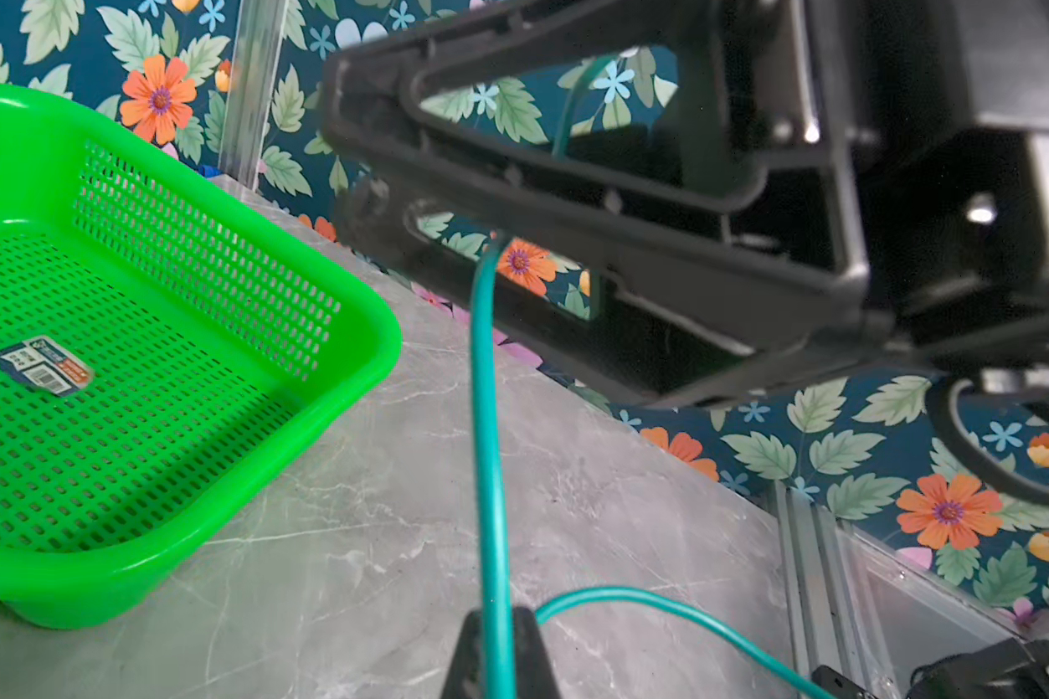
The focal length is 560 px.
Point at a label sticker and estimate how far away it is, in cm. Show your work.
Location: (37, 362)
Edge pixels: (13, 345), (77, 392)
Size in pixels = √((77 − 13)² + (392 − 345)²) = 79 px
Physical size ≈ 5.5 cm
Distance from the camera = focal length × physical size ÷ size in pixels = 560 × 5.5 ÷ 79 = 39.0 cm
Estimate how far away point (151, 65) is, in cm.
55.2
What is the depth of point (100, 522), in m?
0.312
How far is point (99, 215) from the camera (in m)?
0.460
